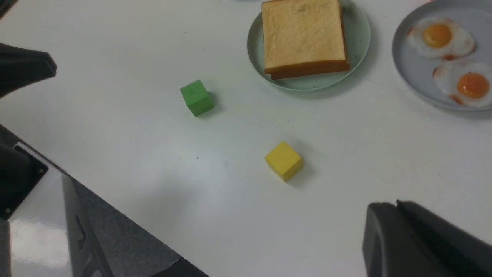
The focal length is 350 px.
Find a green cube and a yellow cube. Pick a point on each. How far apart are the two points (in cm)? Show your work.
Green cube: at (196, 97), depth ≈ 51.5 cm
Yellow cube: at (283, 160), depth ≈ 45.5 cm
Difference in the image plane ≈ 15.3 cm
Depth difference = 51.5 - 45.5 = 6.0 cm
Straight-line distance = √(difference in the image plane² + depth difference²) = √(15.3² + 6.0²) = 16.4 cm
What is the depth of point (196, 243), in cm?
46.9
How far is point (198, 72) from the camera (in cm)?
57.6
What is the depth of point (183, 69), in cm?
58.5
